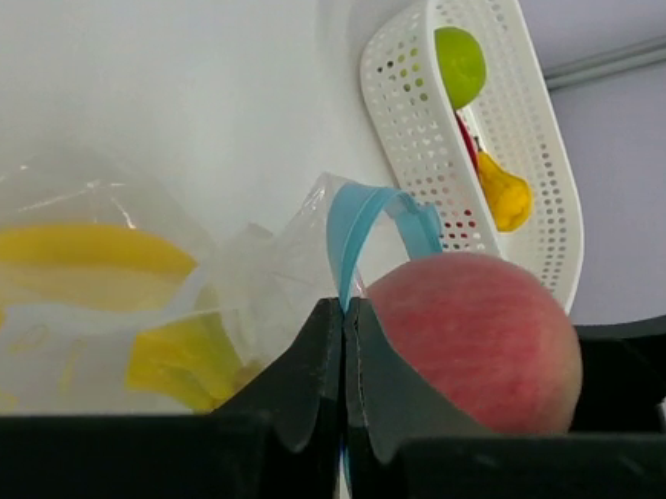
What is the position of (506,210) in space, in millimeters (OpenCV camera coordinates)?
(180, -41, 618)

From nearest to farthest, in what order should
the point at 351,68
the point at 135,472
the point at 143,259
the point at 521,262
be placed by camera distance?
the point at 135,472
the point at 143,259
the point at 351,68
the point at 521,262

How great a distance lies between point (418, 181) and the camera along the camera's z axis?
515 mm

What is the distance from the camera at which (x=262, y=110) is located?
1.352ft

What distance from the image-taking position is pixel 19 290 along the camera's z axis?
10.88 inches

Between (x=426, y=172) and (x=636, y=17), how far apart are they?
50.8 centimetres

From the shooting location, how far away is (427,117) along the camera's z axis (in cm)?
46.6

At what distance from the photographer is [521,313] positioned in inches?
6.67

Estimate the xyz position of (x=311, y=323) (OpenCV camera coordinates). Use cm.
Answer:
(-0.4, 1.5, 12.4)

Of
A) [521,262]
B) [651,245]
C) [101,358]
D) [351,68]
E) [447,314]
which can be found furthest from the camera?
[651,245]

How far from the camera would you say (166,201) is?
34.3cm

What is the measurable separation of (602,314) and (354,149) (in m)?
0.482

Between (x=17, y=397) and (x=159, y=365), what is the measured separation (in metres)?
0.073

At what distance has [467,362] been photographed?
6.33 inches

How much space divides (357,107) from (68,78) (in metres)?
0.256

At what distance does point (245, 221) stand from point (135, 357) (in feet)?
0.378

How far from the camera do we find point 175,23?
360 mm

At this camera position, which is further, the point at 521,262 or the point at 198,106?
the point at 521,262

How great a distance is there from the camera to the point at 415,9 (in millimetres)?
461

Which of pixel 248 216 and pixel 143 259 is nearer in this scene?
pixel 143 259

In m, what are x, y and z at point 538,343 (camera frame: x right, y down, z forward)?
(0.057, 0.026, 0.166)

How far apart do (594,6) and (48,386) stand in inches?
31.52

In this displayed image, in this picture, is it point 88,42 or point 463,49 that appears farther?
point 463,49
